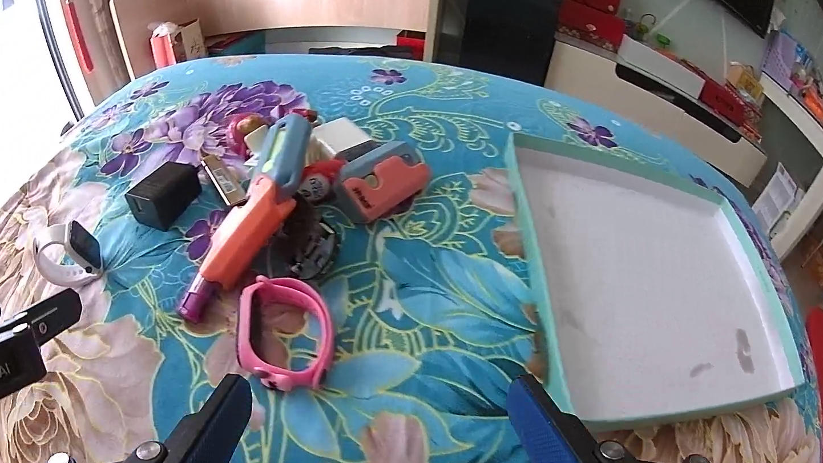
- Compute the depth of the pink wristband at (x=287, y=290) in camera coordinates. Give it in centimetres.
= 18.7
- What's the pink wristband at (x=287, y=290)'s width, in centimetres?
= 4.9
